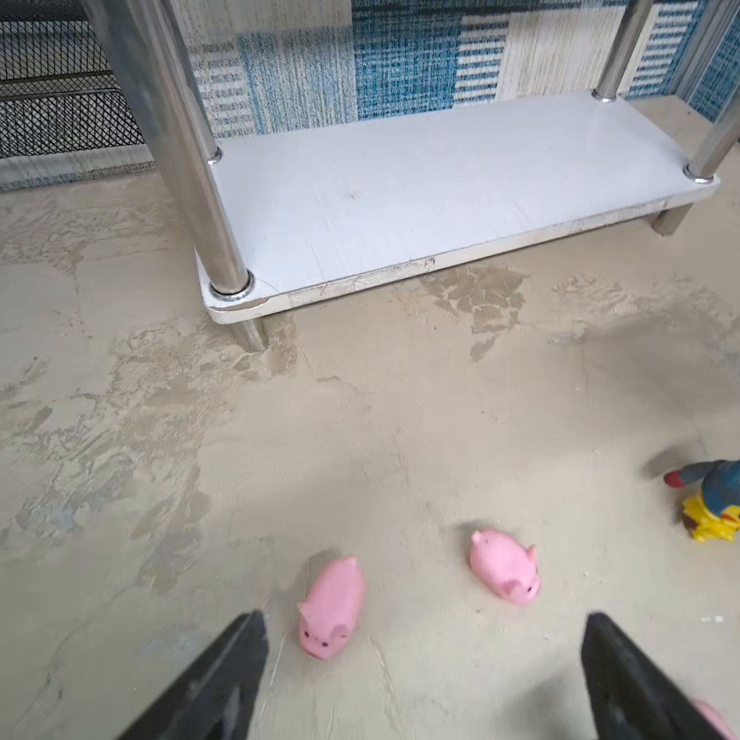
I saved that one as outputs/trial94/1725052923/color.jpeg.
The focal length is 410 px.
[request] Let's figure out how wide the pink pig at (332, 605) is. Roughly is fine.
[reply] 31 millimetres
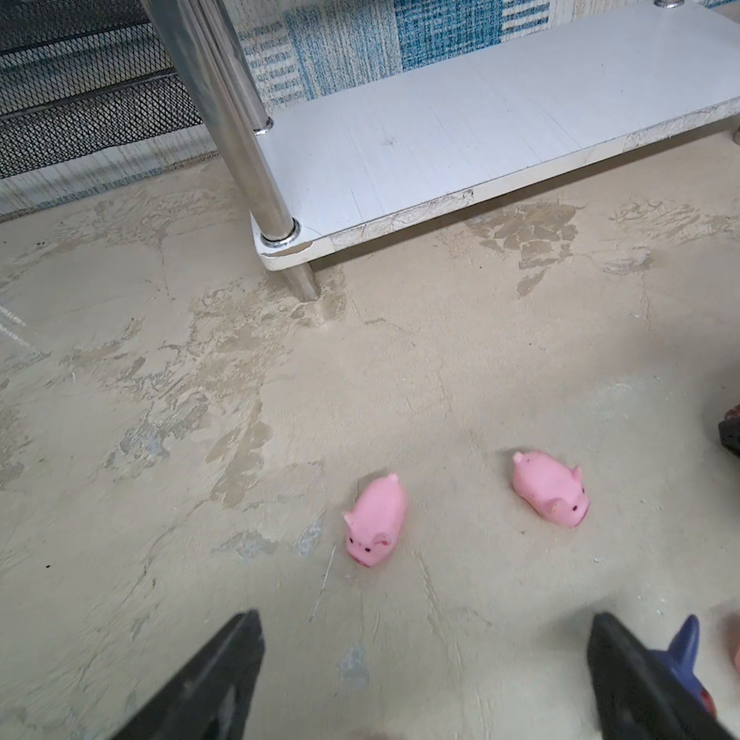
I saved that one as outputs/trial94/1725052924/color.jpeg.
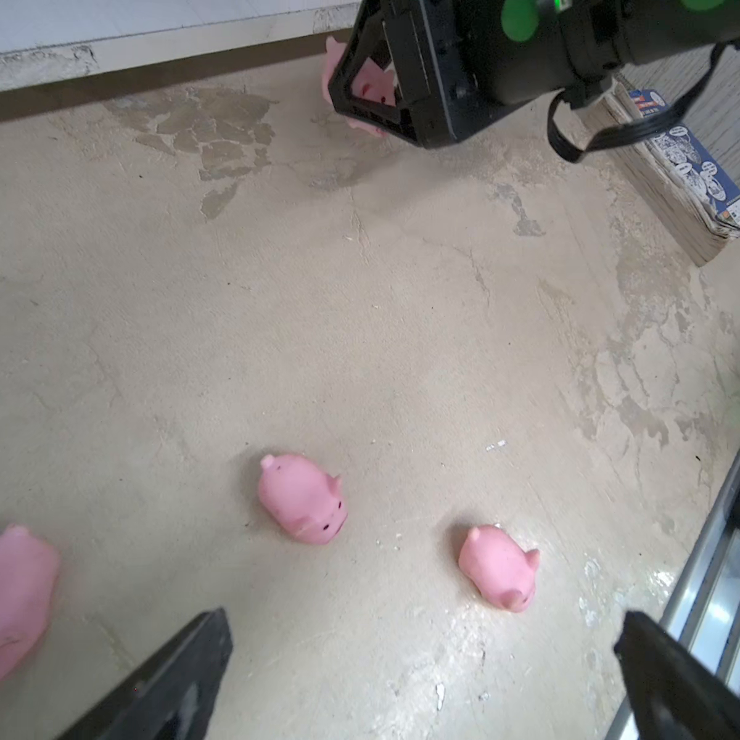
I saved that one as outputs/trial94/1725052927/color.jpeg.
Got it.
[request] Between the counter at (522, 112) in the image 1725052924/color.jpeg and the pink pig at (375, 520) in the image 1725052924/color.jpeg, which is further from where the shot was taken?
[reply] The counter
